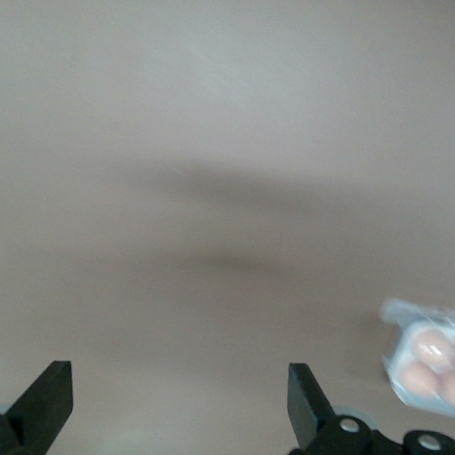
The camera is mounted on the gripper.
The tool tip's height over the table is thirty centimetres.
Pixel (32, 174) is zero centimetres above the table.
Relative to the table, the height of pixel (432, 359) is five centimetres.
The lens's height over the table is forty-three centimetres.
